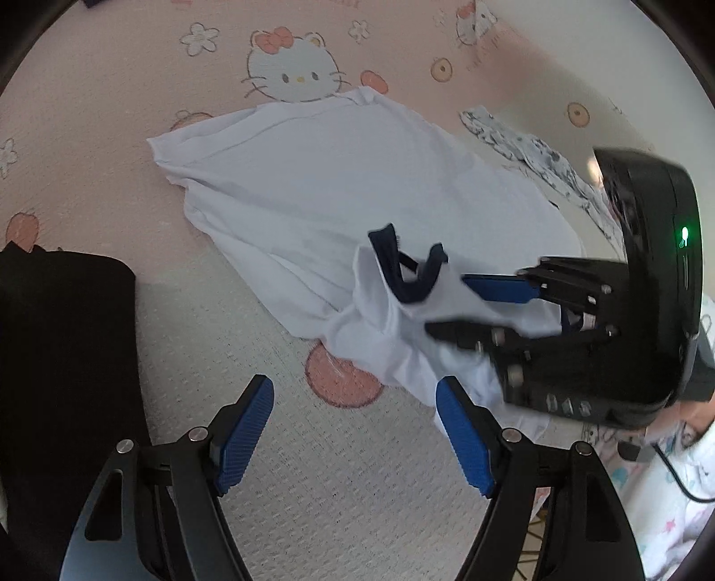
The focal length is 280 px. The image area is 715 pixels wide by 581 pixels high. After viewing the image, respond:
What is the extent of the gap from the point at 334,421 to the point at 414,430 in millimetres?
58

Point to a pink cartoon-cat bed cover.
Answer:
[112, 90]

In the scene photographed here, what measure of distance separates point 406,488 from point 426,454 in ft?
0.096

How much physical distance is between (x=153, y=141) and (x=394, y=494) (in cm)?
43.4

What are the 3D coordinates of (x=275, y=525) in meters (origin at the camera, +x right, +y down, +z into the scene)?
(-0.054, 0.152, 0.134)

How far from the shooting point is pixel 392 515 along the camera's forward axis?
0.150 m

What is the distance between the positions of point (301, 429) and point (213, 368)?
7.4 centimetres

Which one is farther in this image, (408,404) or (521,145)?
(521,145)

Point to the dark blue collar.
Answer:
(409, 277)

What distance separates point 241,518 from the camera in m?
0.131

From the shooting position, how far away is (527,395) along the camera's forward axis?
0.362ft

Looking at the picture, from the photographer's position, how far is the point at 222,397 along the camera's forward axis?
162 millimetres

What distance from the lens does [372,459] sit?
6.59 inches

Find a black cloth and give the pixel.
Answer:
(58, 322)

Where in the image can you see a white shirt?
(340, 188)

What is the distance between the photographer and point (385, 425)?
179mm

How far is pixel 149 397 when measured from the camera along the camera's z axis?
148 mm

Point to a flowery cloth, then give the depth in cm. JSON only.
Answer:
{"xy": [527, 152], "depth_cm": 36.8}

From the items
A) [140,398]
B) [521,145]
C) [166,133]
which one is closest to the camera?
[140,398]

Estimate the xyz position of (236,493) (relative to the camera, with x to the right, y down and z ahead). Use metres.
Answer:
(-0.080, 0.130, 0.140)

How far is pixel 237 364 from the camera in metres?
0.176
